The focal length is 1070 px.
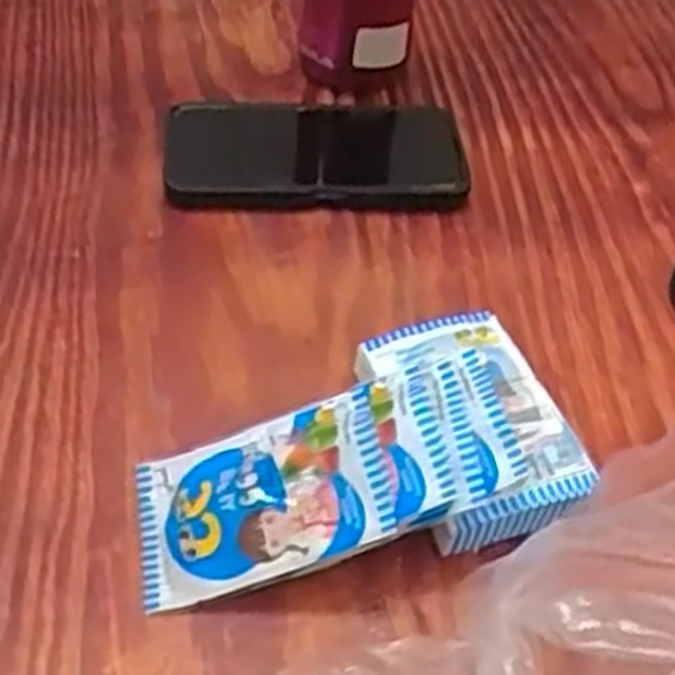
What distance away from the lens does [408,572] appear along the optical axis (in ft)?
1.430

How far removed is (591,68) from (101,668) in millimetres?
493

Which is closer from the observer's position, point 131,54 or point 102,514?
point 102,514

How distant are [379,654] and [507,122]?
1.230 ft

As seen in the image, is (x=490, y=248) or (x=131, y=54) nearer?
(x=490, y=248)

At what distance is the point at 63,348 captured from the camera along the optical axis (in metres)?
0.501

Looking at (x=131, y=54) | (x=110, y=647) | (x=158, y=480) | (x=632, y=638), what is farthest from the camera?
(x=131, y=54)

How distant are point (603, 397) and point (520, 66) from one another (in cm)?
27.5

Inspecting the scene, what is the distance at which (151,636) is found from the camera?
1.359ft

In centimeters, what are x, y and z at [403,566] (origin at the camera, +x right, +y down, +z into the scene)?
(2.7, 9.1, 43.7)

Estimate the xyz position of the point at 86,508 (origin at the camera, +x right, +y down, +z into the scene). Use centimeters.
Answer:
(-10.3, 7.0, 44.6)

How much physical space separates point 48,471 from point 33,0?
0.369m

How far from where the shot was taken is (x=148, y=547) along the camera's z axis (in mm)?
434

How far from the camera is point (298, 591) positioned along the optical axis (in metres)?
0.428

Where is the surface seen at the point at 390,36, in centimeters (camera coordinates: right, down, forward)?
(3.2, -18.1, 63.7)

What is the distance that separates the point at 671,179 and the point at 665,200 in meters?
0.022

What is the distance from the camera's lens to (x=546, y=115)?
0.663 m

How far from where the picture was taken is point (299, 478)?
422 mm

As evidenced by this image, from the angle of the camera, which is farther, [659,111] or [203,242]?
[659,111]

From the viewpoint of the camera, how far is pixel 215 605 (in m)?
0.422

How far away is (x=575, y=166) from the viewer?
63.5 centimetres

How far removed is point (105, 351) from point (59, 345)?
0.022 metres

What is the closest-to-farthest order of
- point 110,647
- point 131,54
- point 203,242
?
point 110,647 < point 203,242 < point 131,54
